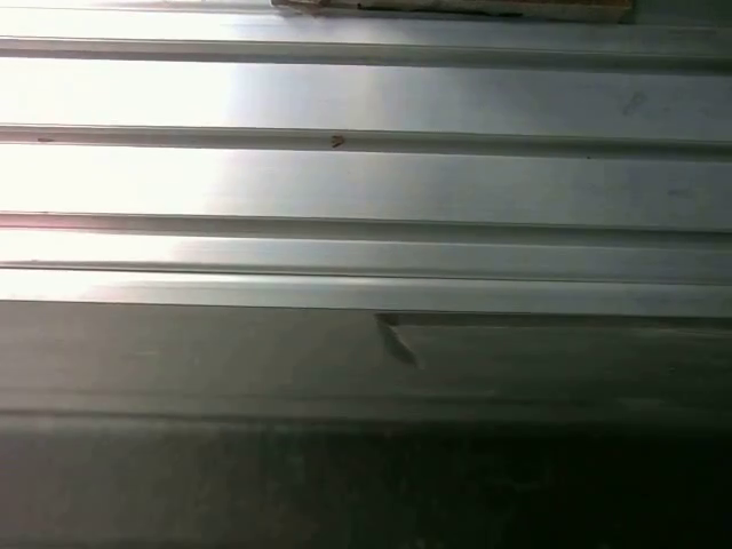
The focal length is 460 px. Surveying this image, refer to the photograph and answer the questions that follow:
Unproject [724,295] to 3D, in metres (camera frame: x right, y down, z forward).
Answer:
(0.168, 0.008, 0.209)

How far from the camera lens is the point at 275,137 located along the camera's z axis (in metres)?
0.206

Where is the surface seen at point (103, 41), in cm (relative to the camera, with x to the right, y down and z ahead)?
(-11.8, -10.8, 20.4)

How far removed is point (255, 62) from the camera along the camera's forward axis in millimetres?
204

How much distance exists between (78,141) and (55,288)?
69 mm

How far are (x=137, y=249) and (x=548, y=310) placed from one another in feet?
0.632

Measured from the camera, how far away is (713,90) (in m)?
0.203

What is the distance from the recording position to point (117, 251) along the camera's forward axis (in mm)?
210

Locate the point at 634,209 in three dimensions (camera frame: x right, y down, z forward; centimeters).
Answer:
(12.5, -3.2, 20.7)

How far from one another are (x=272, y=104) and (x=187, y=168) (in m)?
0.049

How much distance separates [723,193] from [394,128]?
156 mm

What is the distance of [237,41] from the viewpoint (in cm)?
20.3

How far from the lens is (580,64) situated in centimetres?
20.3

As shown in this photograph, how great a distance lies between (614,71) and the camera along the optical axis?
7.98 inches

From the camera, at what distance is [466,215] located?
0.207 meters

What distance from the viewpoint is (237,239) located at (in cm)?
21.0

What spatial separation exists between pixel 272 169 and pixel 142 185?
61 mm

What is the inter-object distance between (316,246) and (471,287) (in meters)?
0.074
